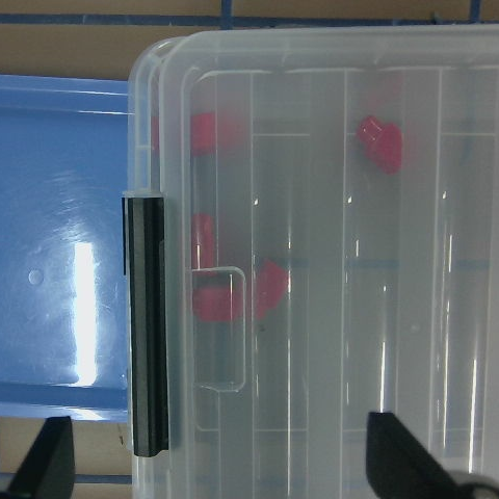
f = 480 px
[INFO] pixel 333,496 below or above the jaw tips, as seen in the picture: below
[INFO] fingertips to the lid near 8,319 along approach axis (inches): 12.7
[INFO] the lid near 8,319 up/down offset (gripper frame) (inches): 1.9 down
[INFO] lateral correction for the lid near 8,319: left
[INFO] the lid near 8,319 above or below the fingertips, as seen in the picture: above
